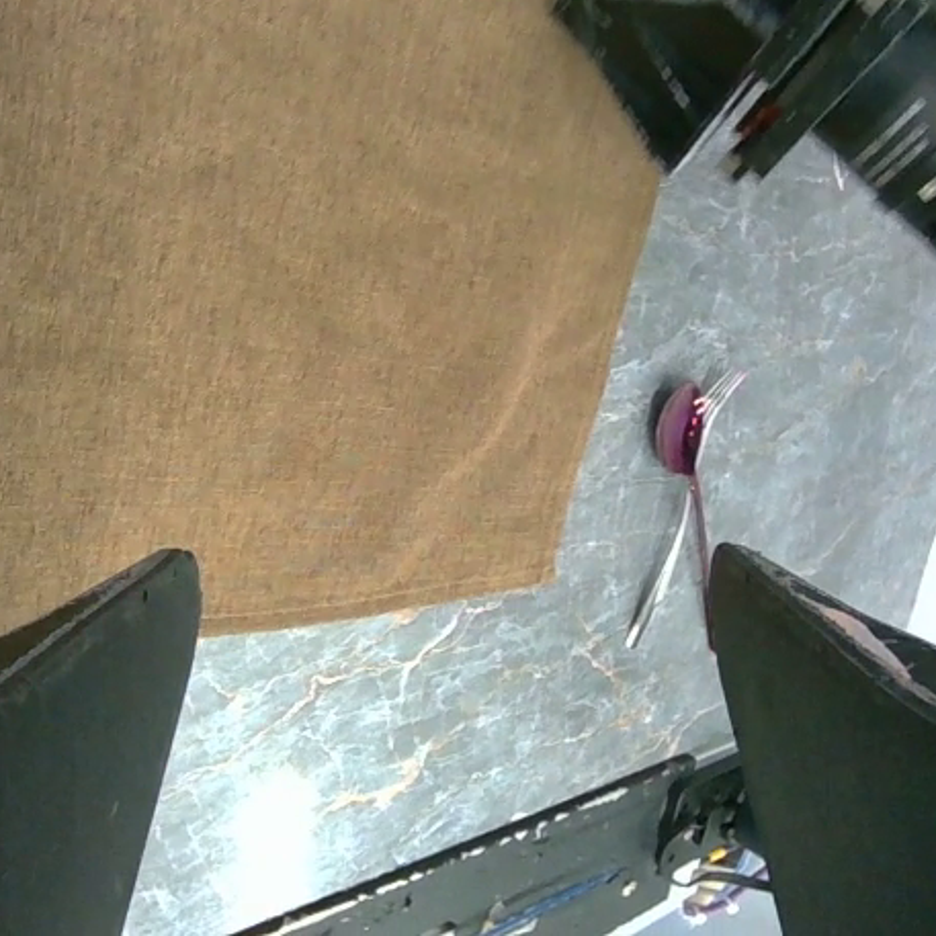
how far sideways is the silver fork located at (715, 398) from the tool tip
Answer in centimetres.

right by 14.4cm

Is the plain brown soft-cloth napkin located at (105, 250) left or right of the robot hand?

left

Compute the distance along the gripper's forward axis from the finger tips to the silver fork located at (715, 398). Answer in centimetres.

25.0cm

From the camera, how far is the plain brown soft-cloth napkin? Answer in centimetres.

25.2cm

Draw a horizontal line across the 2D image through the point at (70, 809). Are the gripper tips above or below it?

above

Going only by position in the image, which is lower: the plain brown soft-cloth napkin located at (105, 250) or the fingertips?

the fingertips

